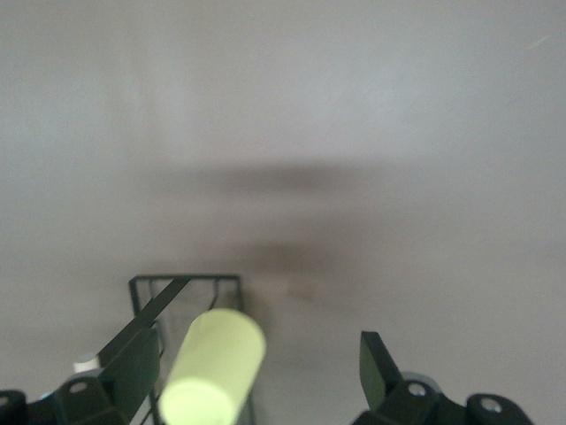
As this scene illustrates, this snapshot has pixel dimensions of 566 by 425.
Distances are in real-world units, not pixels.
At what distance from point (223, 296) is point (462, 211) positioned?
27.4 centimetres

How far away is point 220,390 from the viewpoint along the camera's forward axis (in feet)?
0.756

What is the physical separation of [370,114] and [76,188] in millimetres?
334

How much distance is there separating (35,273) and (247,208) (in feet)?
0.933

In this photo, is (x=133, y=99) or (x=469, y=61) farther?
(x=133, y=99)

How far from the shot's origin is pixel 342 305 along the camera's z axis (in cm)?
38.1

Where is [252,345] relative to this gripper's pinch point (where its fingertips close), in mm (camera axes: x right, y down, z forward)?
(-16, 50, 120)

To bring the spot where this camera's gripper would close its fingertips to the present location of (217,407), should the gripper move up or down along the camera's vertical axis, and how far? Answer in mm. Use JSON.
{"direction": "down", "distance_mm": 71}

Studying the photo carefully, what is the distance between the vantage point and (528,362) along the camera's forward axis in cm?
36.9

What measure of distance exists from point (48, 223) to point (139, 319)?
20.3 cm

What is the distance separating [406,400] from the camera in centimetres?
10.0

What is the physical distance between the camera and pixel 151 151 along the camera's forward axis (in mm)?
368

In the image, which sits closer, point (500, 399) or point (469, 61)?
point (500, 399)

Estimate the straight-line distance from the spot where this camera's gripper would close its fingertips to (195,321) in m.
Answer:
0.149

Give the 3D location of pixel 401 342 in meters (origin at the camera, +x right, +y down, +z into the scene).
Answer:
(0.131, 0.144, 0.381)

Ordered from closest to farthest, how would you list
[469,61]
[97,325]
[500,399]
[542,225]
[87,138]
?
[500,399]
[469,61]
[542,225]
[87,138]
[97,325]

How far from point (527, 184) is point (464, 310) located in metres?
0.143

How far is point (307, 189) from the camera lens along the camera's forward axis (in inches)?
14.03

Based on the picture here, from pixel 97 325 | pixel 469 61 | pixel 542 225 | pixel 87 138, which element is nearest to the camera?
pixel 469 61

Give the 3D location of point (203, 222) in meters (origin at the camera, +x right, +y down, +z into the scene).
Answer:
(-0.090, 0.010, 0.379)

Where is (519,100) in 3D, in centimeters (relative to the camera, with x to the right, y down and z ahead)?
(21.7, -10.5, 31.4)

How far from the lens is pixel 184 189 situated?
14.70 inches

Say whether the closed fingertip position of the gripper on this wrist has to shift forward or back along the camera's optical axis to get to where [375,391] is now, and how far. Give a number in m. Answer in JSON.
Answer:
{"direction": "back", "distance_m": 0.042}

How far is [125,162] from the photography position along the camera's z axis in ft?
1.229

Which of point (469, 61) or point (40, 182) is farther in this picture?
point (40, 182)

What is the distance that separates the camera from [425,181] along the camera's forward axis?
0.340 metres

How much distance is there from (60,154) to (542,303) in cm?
54.5
